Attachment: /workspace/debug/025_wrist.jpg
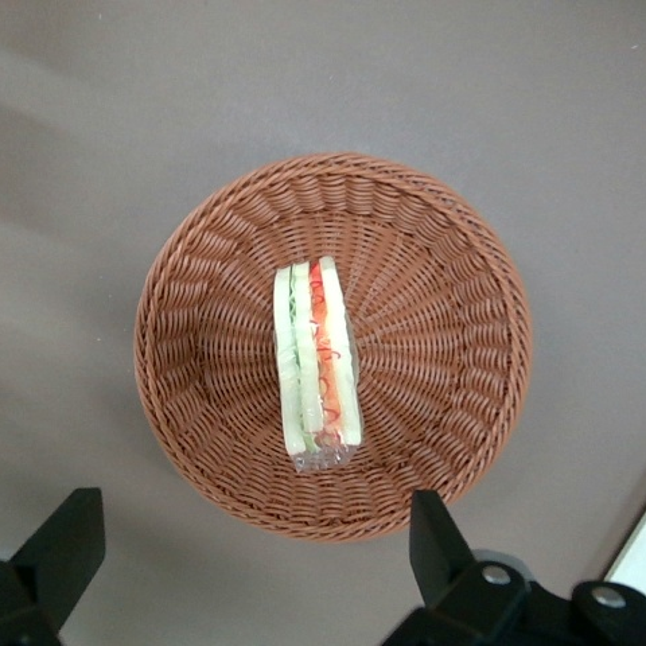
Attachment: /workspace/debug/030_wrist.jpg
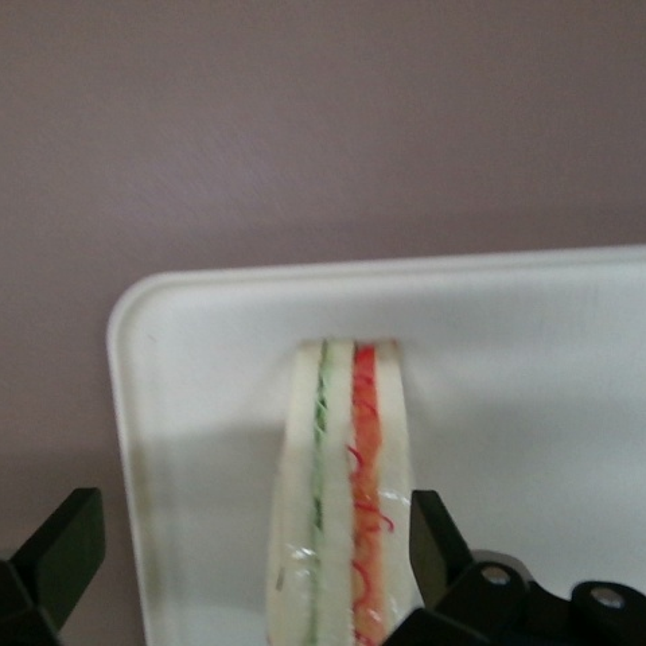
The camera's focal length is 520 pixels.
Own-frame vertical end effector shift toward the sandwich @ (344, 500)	Down.
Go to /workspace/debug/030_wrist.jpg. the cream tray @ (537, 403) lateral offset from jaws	Right by 13.1 cm.
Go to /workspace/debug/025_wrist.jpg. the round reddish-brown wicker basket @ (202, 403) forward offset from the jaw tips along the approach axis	26.5 cm.
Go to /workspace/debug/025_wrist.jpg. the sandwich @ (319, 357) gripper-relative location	Right by 2.6 cm, up by 0.4 cm and forward by 18.5 cm.
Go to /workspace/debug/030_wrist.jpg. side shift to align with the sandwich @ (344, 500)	Right by 2.8 cm.
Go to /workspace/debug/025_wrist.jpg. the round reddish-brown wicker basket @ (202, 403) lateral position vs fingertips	Left by 6.7 cm.
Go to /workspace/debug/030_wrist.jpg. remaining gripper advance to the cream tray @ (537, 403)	9.6 cm.
